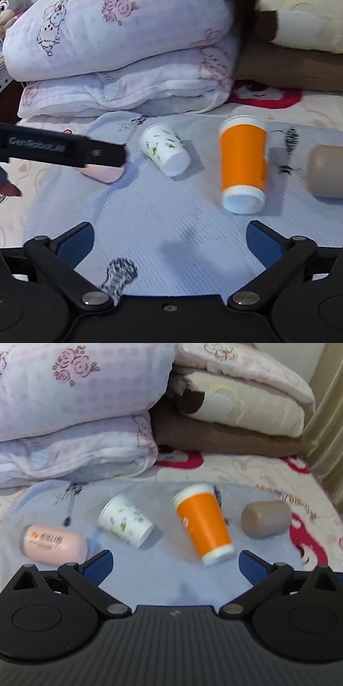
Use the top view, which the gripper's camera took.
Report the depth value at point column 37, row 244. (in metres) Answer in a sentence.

Looking through the camera, point column 37, row 244 is about 0.083 m away.

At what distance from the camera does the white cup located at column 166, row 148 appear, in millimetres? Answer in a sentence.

The distance between the lens and the white cup located at column 166, row 148 is 416 mm.

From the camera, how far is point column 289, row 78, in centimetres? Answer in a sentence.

Point column 289, row 78 sits 51.2 cm from the camera.

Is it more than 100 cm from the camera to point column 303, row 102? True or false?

False.

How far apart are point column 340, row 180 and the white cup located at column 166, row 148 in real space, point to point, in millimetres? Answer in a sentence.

Measured in 3D, the distance from point column 340, row 180 to the white cup located at column 166, row 148 is 273 mm.

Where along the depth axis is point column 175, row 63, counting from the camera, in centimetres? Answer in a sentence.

Point column 175, row 63 sits 50.0 cm from the camera.

